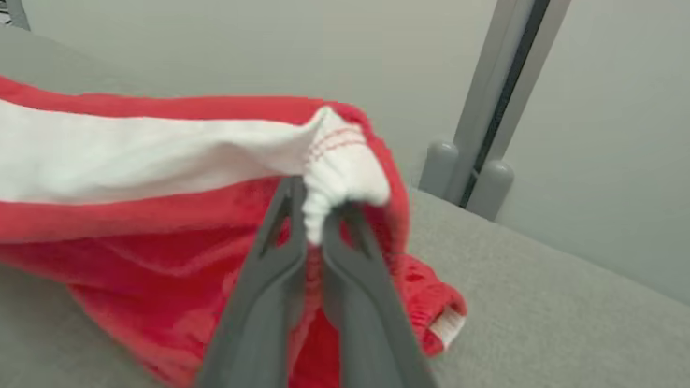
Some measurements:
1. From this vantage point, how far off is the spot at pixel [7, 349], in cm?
19.2cm
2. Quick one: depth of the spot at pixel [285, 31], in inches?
24.8in
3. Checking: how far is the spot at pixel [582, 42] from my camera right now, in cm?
46.2cm
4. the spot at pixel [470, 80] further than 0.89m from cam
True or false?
False
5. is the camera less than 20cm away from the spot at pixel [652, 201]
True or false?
False
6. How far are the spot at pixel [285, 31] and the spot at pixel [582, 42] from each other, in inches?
14.6in
